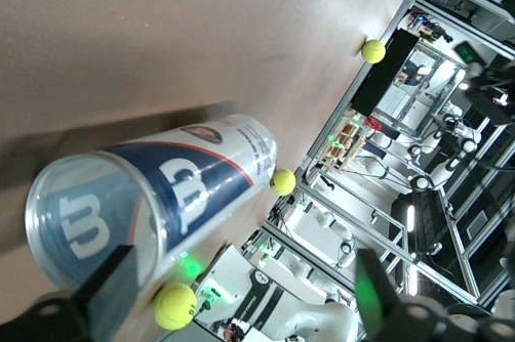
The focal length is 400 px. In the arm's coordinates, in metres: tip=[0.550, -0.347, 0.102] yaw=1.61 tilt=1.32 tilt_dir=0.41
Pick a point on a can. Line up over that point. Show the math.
Can: at (156, 193)
Going straight down, the gripper lands at: (129, 185)
Gap right in the picture: about 0.005 m
Gap up in the picture: about -0.006 m
Picture right, in the arm's axes = (cos(yaw), sin(yaw)) = (cos(1.61), sin(1.61)) = (-0.039, 0.999)
Picture up, in the arm's axes = (-sin(yaw), cos(yaw)) = (-0.999, -0.039)
Move = gap right * picture right + gap up * picture up = 0.005 * (-0.039, 0.999) + (-0.006) * (-0.999, -0.039) = (0.006, 0.005) m
New position = tip + move = (0.550, -0.347) + (0.006, 0.005) = (0.556, -0.342) m
Distance to move = sqrt(0.006^2 + 0.005^2) = 0.008 m
Already lined up (within 0.02 m)? 0.008 < 0.02, so yes
